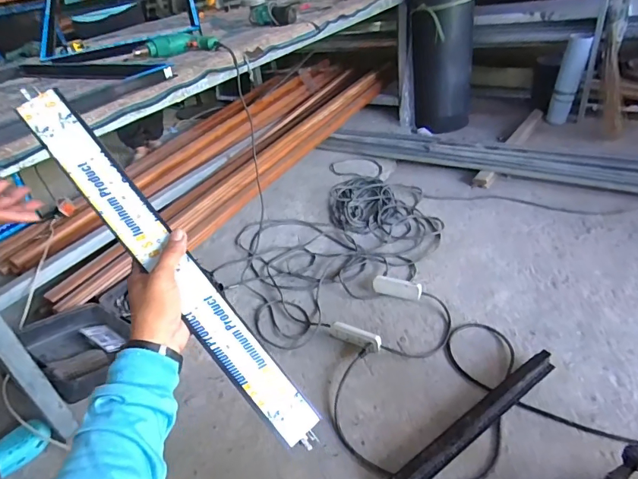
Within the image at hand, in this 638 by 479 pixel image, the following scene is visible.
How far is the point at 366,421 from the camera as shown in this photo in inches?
42.74

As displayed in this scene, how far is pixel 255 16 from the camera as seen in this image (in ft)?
5.719

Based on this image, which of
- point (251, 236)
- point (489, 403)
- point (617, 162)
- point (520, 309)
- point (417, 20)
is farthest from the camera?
point (417, 20)

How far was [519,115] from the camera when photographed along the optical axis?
8.326ft

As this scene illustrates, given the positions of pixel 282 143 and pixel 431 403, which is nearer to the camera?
pixel 431 403

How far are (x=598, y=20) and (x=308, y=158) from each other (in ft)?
5.074

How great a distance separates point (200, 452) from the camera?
1.070 meters

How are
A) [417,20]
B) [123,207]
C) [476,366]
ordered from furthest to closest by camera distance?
[417,20], [476,366], [123,207]

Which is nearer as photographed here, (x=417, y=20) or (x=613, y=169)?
(x=613, y=169)

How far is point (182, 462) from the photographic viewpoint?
3.451 ft

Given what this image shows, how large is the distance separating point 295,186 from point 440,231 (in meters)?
0.785

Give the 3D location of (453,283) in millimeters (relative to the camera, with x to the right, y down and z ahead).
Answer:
(450, 149, 1458)

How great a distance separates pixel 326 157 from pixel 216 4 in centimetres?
117.6

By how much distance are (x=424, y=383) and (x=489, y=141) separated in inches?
63.77

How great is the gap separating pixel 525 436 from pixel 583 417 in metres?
0.148

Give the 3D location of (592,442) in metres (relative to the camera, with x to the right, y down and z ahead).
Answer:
(0.612, 0.454, 0.985)

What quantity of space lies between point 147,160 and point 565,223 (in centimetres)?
219.7

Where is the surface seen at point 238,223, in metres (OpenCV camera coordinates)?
(-0.366, -0.073, 1.926)

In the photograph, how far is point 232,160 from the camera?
2.244 m

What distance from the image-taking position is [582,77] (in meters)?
2.255

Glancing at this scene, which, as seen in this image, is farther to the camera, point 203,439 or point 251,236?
point 251,236

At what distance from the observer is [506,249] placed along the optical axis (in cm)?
159.7

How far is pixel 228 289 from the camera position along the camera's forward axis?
155.6cm
